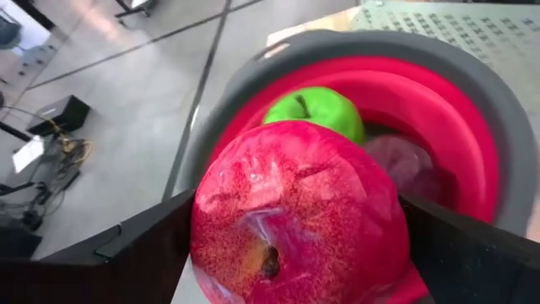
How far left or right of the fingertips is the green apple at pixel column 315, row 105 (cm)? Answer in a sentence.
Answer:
Laterally, the green apple at pixel column 315, row 105 lies away from the gripper tips by 2.0 cm to the right.
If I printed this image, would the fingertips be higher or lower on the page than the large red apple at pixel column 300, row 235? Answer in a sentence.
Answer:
The fingertips are higher in the image.
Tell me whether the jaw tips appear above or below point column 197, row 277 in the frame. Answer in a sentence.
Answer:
The jaw tips appear above point column 197, row 277 in the frame.
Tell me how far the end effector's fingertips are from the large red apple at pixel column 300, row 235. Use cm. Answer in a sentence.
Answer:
The gap from the gripper tips to the large red apple at pixel column 300, row 235 is around 3.7 cm.
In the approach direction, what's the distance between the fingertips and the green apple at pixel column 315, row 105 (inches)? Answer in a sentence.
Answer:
Ignoring sideways offset, the green apple at pixel column 315, row 105 is ahead of the fingertips along the gripper's pointing direction by 3.8 in.
